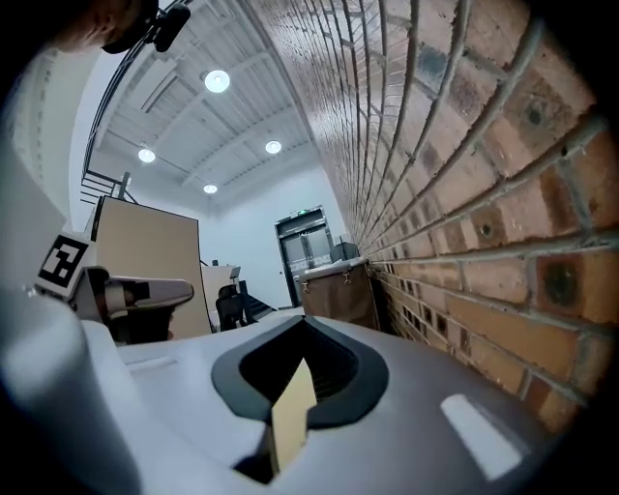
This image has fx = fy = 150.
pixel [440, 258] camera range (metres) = 0.21
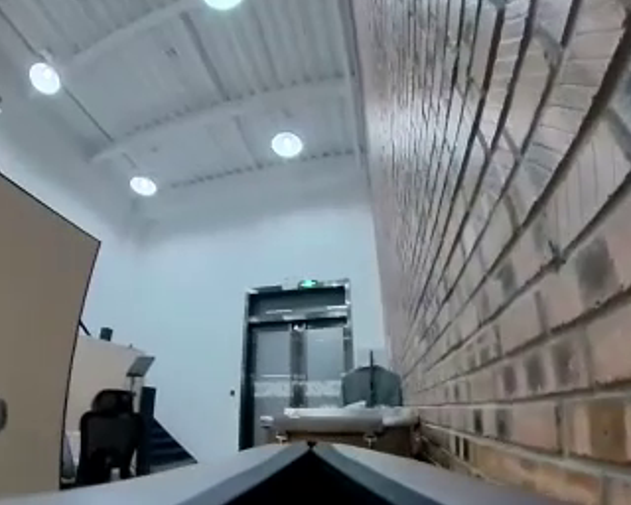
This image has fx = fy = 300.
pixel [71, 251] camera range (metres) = 1.11
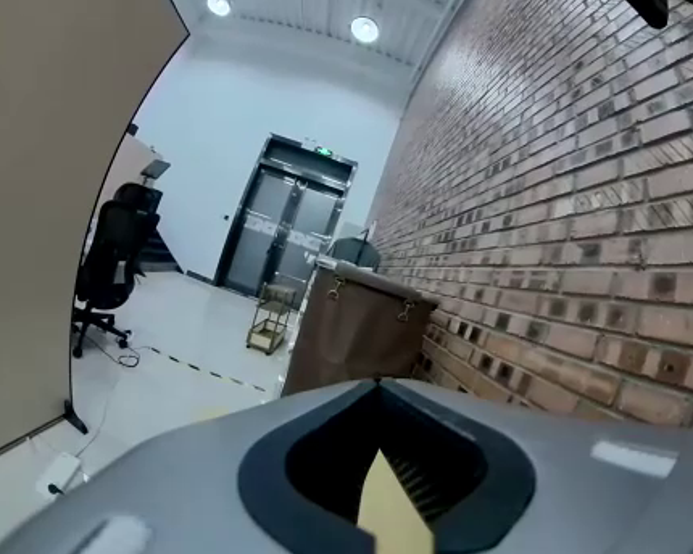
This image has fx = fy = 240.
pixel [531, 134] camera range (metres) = 0.58
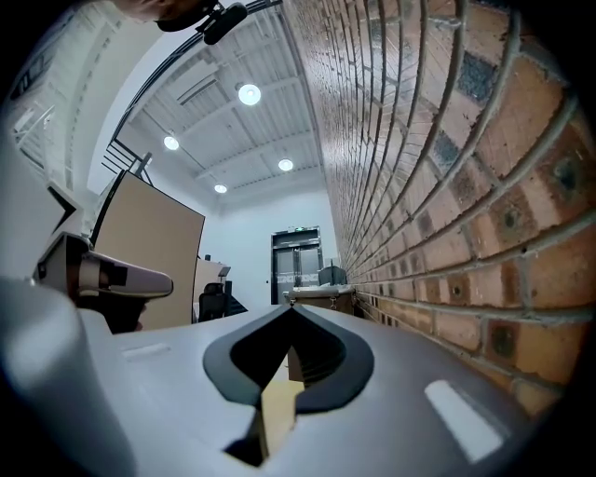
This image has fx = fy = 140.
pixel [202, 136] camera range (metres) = 3.69
